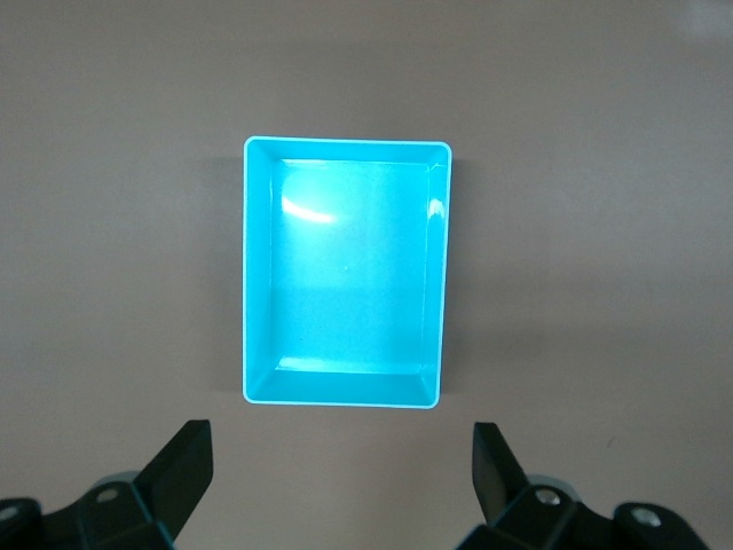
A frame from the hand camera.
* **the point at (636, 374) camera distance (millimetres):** 648
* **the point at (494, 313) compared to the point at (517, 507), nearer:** point at (517, 507)
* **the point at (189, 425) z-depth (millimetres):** 150
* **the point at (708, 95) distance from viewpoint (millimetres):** 607
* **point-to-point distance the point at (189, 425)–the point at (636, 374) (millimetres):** 680
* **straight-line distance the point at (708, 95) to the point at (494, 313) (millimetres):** 418
